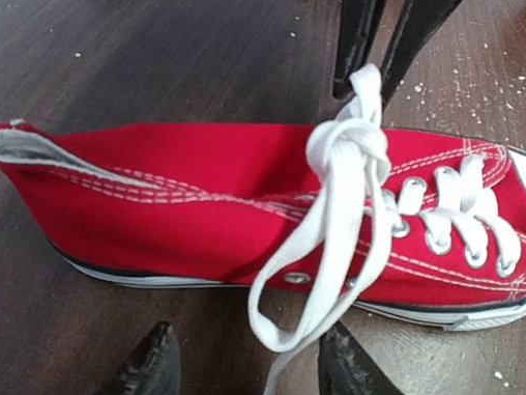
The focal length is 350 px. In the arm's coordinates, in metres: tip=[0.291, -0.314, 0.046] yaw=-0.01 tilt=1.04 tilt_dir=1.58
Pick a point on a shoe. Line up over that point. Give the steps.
Shoe: pixel (416, 226)
Spot straight below the gripper: (251, 348)
Error right in the image: about 0.052 m
Error up in the image: about 0.029 m
Image right, in the arm's axes = (cos(yaw), sin(yaw)) = (cos(-0.01), sin(-0.01)) = (1.000, -0.010)
Image up, in the arm's axes = (-sin(yaw), cos(yaw)) = (0.010, 1.000)
Move = error right * image right + error up * image up = 0.052 * (1.000, -0.010) + 0.029 * (0.010, 1.000) = (0.052, 0.028) m
New position = tip + move = (0.291, -0.314) + (0.052, 0.028) = (0.343, -0.286) m
Length of the move = sqrt(0.052^2 + 0.028^2) = 0.059 m
Lined up already (within 0.02 m)? 0.059 >= 0.02, so no
